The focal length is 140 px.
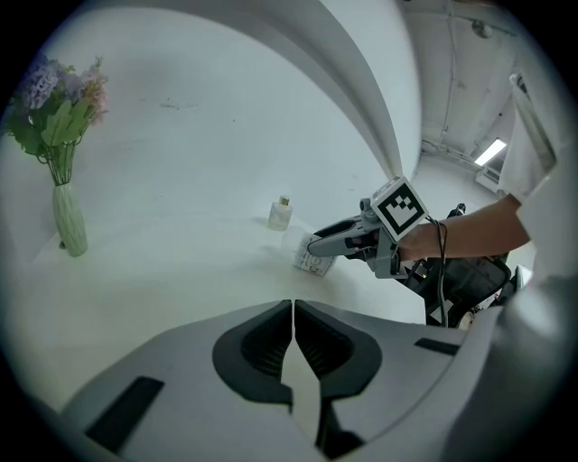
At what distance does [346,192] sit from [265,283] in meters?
0.919

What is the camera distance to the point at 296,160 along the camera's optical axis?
1.708 feet

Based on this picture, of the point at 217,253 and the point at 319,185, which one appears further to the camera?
the point at 319,185

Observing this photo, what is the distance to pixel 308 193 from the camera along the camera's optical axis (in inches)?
26.22

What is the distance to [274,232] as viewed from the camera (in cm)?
40.6

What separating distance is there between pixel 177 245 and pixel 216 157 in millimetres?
263

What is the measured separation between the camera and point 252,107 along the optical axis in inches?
12.42

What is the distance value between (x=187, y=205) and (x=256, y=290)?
32.4 cm

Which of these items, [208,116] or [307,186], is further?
[307,186]

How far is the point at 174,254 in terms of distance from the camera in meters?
0.209

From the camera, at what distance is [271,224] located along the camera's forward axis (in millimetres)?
414

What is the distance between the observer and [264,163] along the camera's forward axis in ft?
1.444

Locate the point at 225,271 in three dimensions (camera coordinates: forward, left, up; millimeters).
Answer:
(221, 115, -67)

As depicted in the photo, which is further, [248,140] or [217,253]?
[248,140]

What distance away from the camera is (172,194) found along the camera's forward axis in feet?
0.968

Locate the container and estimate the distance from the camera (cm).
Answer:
[313,260], 26.0 cm

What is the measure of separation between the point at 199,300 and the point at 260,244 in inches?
7.61

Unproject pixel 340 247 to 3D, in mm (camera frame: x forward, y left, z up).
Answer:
(206, -76, -23)
